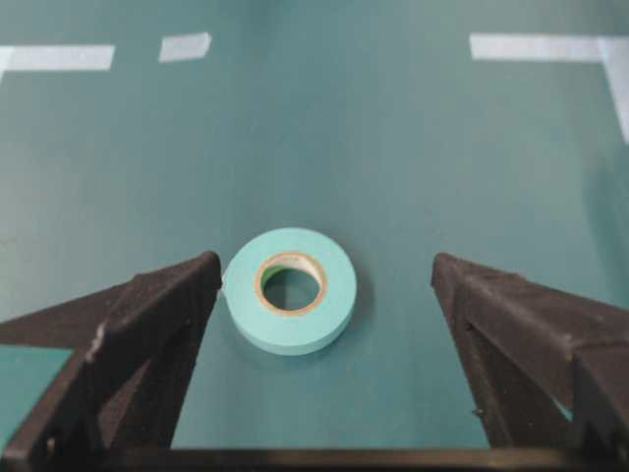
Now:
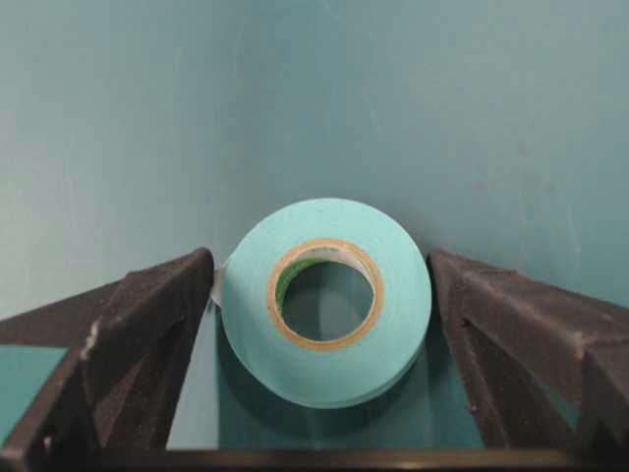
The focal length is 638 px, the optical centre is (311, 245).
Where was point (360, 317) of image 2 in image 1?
[309, 300]
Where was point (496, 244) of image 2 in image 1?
[396, 261]
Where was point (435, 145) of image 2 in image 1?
[362, 201]
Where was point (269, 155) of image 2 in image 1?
[257, 202]
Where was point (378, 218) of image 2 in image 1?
[325, 241]
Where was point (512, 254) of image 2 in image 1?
[405, 267]
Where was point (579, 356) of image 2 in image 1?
on the gripper
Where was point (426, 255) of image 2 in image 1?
[353, 266]
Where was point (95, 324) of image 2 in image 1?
on the gripper
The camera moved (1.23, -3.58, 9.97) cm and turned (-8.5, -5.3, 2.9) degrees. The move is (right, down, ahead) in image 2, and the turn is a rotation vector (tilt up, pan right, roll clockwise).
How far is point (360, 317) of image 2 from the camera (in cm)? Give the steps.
Match in image 1: (309, 300)
Lens distortion: small
Without the rotation = (309, 300) rotated by (8.5, 5.3, -2.9) degrees = (369, 204)
Shift in y = 204 − 317 = -113 px
Pixels from centre = 204 − 245 = -41 px
Depth = (focal length × move down − pixels from centre × move ahead) ÷ shift = (638 × (-3.58) − (-41) × 9.97) ÷ (-113) = (-2284.04 − (-408.77)) ÷ (-113) = -1875.27 ÷ (-113) = 16.6 cm
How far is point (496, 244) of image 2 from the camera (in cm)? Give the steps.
Match in image 1: (396, 261)
Lens distortion: small
Without the rotation = (396, 261) rotated by (8.5, 5.3, -2.9) degrees = (456, 159)
Shift in y = 159 − 244 = -85 px
Pixels from centre = 159 − 245 = -86 px
Depth = (focal length × move down − pixels from centre × move ahead) ÷ shift = (638 × (-3.58) − (-86) × 9.97) ÷ (-85) = (-2284.04 − (-857.42)) ÷ (-85) = -1426.62 ÷ (-85) = 16.8 cm
